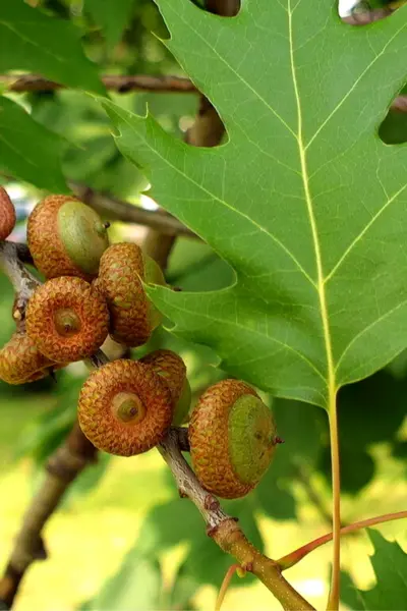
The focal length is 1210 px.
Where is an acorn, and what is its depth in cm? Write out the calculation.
Pixel: (231, 439)
Edge pixels: (230, 498), (232, 380)
Span in pixels = sqrt((232 - 230)^2 + (498 - 380)^2) = 118 px
Physical span ≈ 1.9 cm
Distance = focal length * physical span / span in pixels = 1210 * 1.9 / 118 = 19.5 cm
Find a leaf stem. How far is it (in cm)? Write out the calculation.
Pixel: (335, 507)
Edge pixels: (335, 397), (335, 609)
Span in pixels = 609 - 397 = 212 px
Physical span ≈ 3.5 cm
Distance = focal length * physical span / span in pixels = 1210 * 3.5 / 212 = 20.0 cm
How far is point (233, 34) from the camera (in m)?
0.219
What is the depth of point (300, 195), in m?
0.214
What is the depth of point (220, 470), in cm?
19.3
